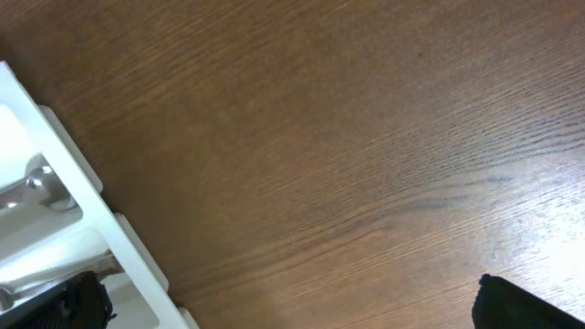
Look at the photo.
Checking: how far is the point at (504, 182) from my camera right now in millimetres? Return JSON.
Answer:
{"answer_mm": 289}
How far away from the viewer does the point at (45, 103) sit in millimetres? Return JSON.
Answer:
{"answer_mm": 315}
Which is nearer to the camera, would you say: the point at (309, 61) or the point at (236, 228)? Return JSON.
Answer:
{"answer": "point at (309, 61)"}
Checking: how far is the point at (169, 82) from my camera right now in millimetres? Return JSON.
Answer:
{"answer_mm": 297}
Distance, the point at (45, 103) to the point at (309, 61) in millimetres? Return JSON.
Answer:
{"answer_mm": 221}
